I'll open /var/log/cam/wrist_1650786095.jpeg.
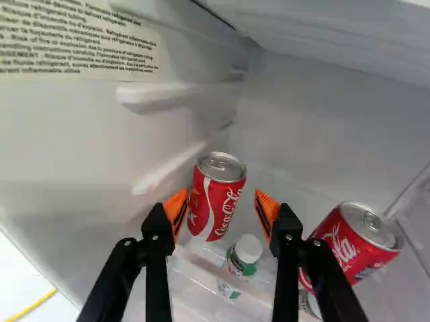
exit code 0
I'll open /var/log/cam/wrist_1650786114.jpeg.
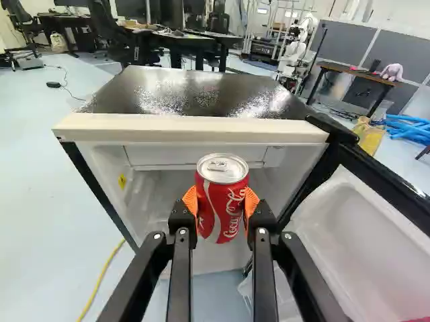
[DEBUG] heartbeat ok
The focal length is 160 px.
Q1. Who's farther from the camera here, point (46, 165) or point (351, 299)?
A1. point (46, 165)

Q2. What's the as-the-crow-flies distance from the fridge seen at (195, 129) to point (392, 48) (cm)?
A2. 343.9cm

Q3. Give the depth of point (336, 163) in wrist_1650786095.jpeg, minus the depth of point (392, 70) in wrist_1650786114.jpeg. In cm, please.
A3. -160.7cm

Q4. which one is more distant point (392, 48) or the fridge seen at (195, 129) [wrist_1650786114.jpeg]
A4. point (392, 48)

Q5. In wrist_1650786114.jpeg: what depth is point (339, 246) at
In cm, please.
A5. 29.5cm

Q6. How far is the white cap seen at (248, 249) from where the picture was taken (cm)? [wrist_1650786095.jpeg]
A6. 24.1cm

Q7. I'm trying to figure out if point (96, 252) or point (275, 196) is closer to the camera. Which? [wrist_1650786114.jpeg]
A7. point (275, 196)

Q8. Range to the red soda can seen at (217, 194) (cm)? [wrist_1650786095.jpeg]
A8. 15.5cm

